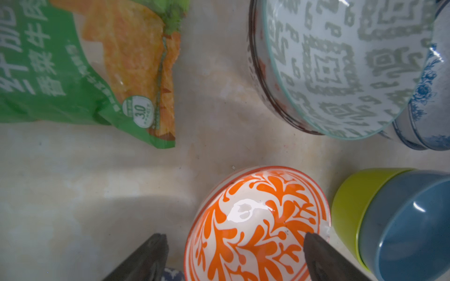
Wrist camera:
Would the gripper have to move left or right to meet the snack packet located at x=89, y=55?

Left

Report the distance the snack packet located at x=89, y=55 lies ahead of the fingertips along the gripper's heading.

3.1cm

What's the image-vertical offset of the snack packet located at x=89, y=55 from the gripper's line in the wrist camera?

9.1cm up

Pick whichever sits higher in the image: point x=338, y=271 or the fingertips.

The fingertips

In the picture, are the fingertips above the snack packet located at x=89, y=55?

No

